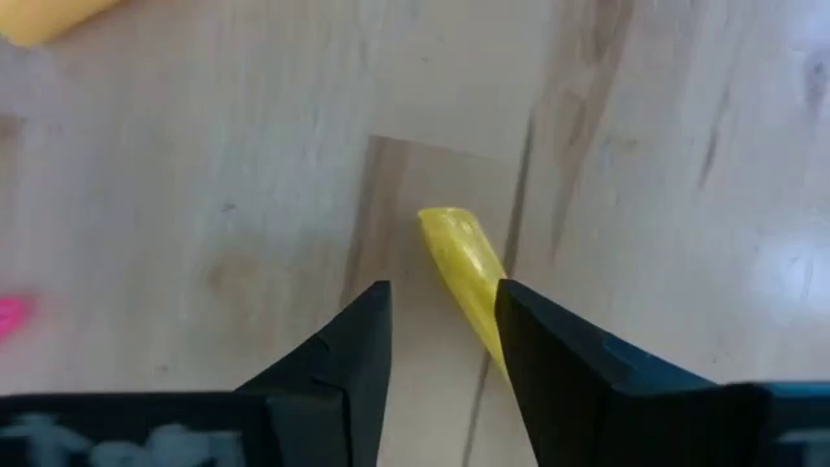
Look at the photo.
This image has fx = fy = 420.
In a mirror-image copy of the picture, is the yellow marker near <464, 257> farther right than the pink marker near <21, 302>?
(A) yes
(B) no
B
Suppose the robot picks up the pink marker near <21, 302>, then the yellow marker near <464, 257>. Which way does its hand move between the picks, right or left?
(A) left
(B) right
B
